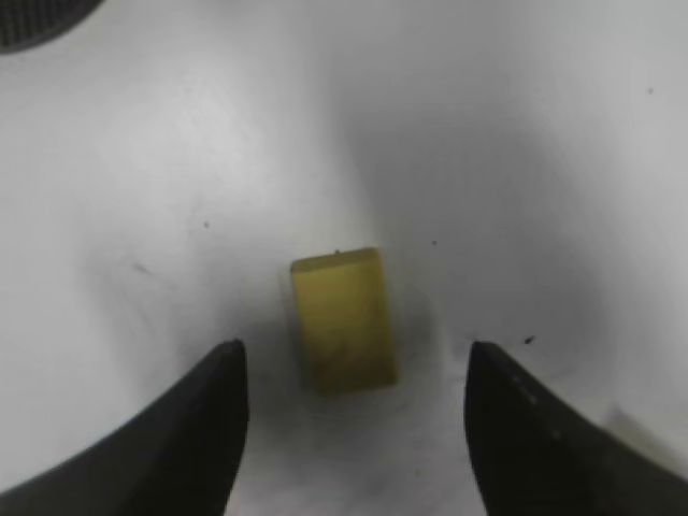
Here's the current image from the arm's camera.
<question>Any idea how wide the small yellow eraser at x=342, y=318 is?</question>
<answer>about 2.4 cm</answer>
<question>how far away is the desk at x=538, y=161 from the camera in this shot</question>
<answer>about 13.9 cm</answer>
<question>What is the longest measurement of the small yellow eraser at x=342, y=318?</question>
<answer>about 3.7 cm</answer>
